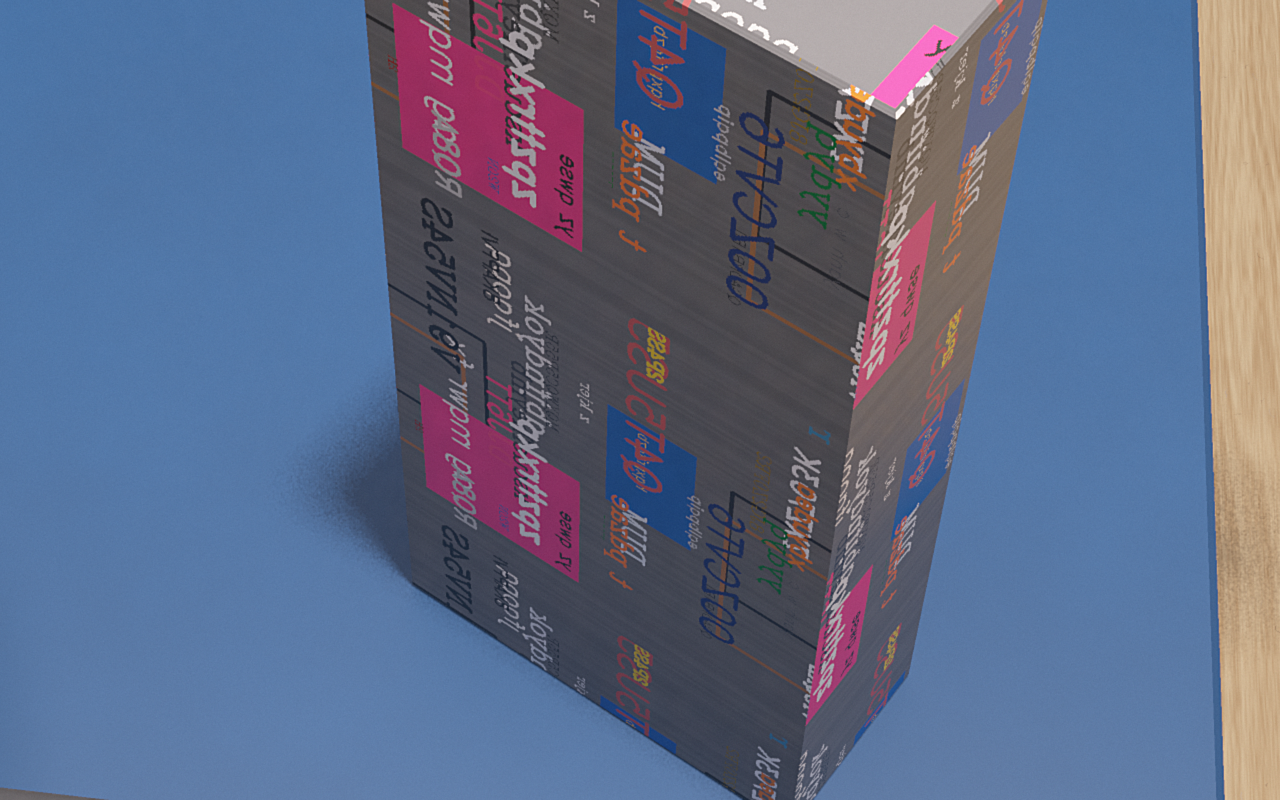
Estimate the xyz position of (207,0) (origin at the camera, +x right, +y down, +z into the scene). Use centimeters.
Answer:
(-9.6, -8.8, 60.8)

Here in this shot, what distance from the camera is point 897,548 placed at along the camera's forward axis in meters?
0.453

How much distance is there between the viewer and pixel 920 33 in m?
0.344

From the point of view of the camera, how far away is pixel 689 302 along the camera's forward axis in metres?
0.394

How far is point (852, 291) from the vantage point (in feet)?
1.205

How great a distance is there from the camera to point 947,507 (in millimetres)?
534

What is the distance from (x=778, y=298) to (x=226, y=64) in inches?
9.85

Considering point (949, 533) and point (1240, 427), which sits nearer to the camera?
point (949, 533)

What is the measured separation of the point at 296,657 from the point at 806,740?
0.336 ft

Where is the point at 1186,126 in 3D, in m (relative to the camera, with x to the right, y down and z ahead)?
(0.118, -0.059, 0.593)

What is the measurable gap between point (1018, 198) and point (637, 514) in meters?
0.167

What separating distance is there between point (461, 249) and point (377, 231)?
0.151 meters

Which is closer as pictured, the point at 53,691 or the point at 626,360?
the point at 626,360

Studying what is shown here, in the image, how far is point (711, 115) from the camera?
0.360 metres

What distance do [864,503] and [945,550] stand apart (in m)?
0.113

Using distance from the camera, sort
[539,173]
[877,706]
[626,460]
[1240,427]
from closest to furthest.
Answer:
[539,173] < [626,460] < [877,706] < [1240,427]

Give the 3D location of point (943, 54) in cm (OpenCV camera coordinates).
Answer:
(3.8, -4.3, 34.2)

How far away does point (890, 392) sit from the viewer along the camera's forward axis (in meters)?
0.399

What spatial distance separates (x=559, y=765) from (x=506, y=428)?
0.077 m

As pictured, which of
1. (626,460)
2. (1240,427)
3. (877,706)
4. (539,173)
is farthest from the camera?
(1240,427)

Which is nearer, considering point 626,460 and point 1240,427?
point 626,460

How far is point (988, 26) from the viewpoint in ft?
1.147

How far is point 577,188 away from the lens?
15.41 inches
